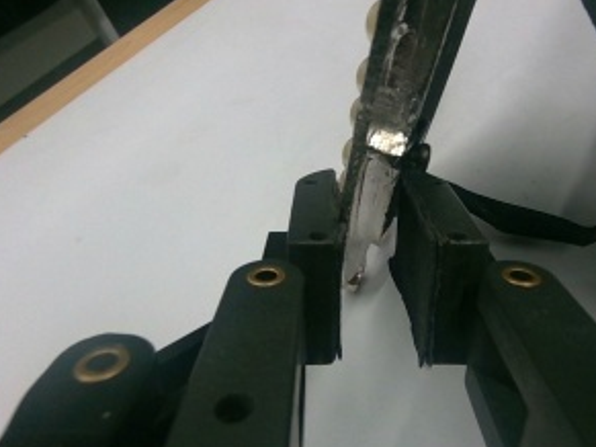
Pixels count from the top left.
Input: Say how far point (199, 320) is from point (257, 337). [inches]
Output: about 4.6 inches
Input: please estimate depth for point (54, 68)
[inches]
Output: about 66.6 inches
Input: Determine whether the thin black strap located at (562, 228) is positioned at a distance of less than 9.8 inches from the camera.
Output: yep
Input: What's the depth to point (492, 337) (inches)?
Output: about 2.9 inches
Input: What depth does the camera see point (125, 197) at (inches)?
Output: about 9.4 inches
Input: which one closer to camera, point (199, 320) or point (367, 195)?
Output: point (367, 195)
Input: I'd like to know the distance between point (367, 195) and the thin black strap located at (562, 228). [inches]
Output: about 3.9 inches
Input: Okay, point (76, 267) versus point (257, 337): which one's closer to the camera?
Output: point (257, 337)
